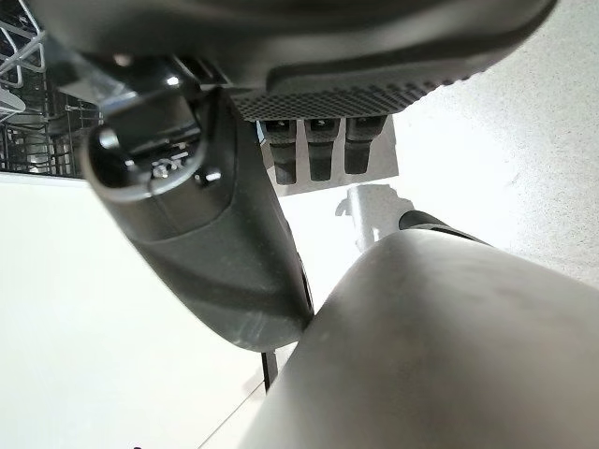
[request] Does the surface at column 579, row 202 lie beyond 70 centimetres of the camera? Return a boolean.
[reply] False
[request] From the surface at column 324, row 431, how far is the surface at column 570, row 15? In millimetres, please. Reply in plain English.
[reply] Straight-line distance, the surface at column 324, row 431 to the surface at column 570, row 15: 766 millimetres.
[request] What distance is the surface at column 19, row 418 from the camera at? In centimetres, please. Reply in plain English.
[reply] Along the camera's viewing axis, the surface at column 19, row 418 is 28.8 centimetres out.
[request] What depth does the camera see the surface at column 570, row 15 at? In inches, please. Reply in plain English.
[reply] From where the picture was taken, the surface at column 570, row 15 is about 19.1 inches away.
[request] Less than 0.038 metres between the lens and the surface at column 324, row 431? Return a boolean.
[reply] False
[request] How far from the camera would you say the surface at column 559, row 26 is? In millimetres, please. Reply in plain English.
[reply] In camera coordinates, the surface at column 559, row 26 has a depth of 491 millimetres.
